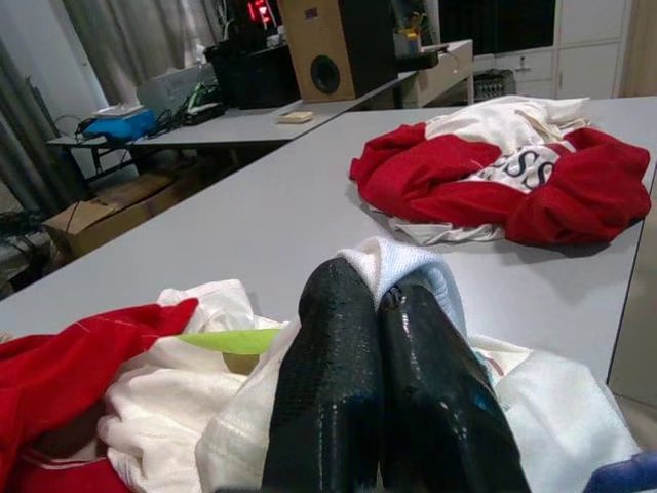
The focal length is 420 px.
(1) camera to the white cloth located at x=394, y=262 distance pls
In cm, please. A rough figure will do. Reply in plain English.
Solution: The camera sees the white cloth located at x=394, y=262 at a depth of 9 centimetres.
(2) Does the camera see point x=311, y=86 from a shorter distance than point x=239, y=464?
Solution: No
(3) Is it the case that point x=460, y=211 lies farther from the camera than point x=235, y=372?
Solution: Yes
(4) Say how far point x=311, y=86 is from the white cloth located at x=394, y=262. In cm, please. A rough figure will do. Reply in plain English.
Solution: distance from point x=311, y=86 to the white cloth located at x=394, y=262 is roughly 129 centimetres
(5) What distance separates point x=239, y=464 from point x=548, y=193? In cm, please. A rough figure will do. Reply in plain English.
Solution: As the crow flies, point x=239, y=464 to point x=548, y=193 is 39 centimetres.
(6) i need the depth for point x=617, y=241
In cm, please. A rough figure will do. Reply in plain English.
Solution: Seen from the camera, point x=617, y=241 lies at a depth of 42 centimetres.
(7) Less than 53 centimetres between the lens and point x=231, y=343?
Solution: Yes
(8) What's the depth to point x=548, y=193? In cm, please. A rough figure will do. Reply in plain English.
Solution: The distance from the camera to point x=548, y=193 is 39 centimetres.
